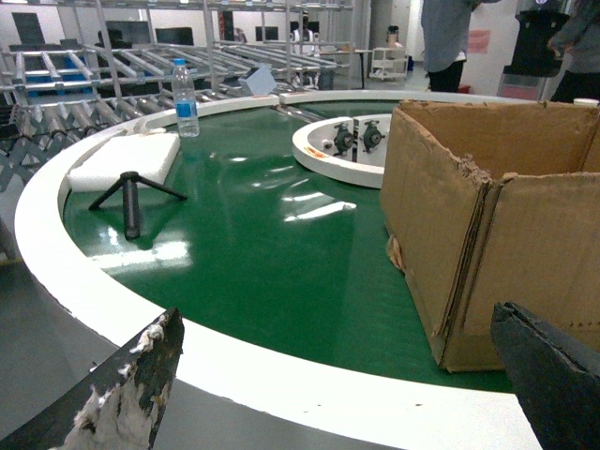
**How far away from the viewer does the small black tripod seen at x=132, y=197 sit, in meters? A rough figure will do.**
0.62

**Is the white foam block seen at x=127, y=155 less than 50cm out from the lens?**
no

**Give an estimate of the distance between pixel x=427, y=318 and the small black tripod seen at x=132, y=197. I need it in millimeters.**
492

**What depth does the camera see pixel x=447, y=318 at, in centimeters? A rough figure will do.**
33

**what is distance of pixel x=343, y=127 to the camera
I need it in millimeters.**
1123

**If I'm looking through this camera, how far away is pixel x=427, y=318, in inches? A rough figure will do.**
15

